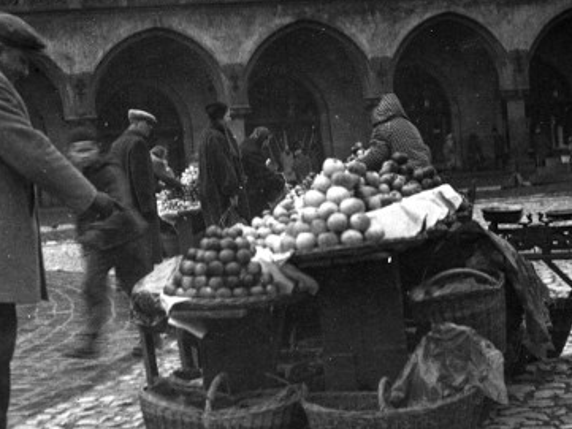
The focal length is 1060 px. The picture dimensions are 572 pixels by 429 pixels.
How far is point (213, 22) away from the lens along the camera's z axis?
28388mm

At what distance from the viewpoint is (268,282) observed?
16.8ft

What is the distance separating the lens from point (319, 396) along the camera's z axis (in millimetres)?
5036

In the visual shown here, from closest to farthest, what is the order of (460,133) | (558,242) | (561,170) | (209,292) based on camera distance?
(209,292), (558,242), (561,170), (460,133)

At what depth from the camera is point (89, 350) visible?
8.09m

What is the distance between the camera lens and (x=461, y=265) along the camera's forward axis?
20.2ft

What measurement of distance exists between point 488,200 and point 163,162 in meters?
11.9

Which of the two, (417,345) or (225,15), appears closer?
(417,345)

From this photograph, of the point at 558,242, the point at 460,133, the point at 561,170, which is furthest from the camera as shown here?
the point at 460,133

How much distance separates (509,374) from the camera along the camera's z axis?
6301 mm

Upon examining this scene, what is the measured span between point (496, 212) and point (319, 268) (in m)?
2.77

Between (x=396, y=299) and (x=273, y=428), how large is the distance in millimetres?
974

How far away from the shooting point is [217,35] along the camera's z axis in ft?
93.2

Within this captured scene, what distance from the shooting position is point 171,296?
5.20m

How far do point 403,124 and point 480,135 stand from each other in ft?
84.3

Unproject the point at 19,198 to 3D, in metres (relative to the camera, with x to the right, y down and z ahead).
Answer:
(-1.26, -0.08, 5.12)

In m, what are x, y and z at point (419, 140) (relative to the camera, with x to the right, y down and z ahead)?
(1.03, -0.58, 8.21)

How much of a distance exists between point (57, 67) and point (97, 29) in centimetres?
141

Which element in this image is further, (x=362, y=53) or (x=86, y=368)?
(x=362, y=53)

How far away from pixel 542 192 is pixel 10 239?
21.3 meters

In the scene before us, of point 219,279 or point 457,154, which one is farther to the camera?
point 457,154

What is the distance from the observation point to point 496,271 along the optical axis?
6123mm

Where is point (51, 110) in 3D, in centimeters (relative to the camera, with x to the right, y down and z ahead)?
(-662, -297, 3048)
